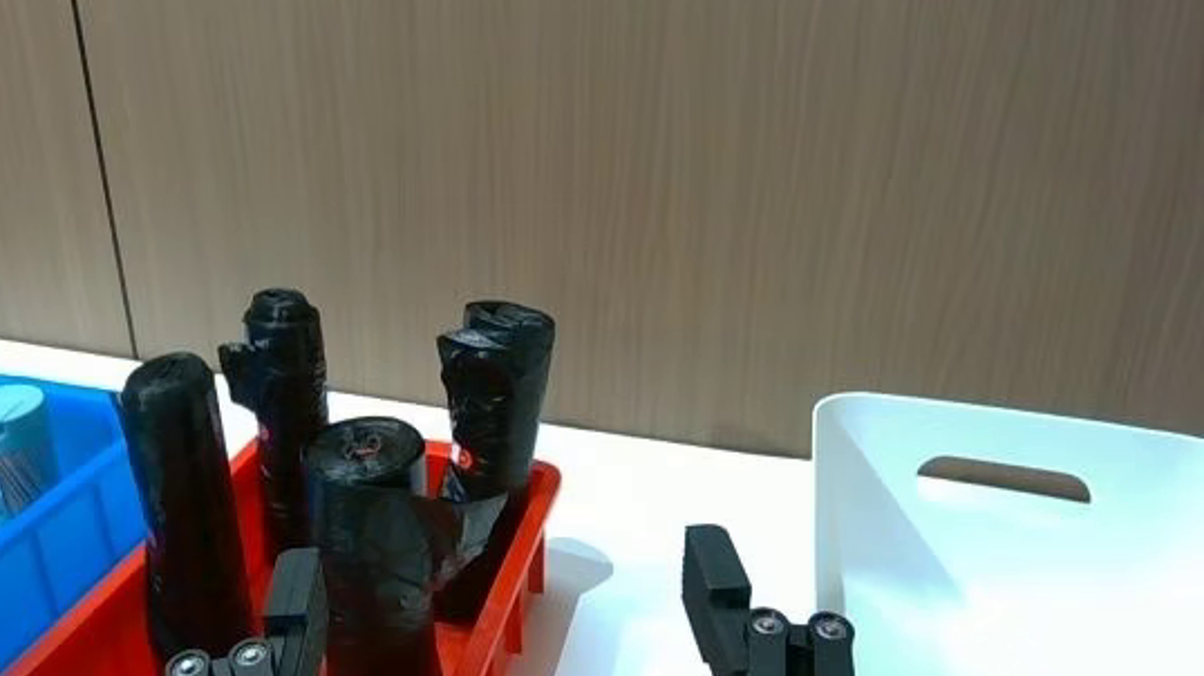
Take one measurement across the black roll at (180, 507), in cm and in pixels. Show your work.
True span ≈ 3.7 cm
Endpoints: (144, 512), (233, 500)
Span in the image = √((233 - 144)² + (512 - 500)²) = 90 px
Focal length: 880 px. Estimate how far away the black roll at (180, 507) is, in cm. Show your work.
Distance from the camera = focal length × true span / span in the image = 880 × 3.7 / 90 = 36.2 cm
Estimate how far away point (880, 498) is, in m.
0.464
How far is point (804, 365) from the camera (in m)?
0.586
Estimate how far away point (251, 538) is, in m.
0.487
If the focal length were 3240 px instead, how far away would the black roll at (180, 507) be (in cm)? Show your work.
Distance from the camera = focal length × true span / span in the image = 3240 × 3.7 / 90 = 133.2 cm
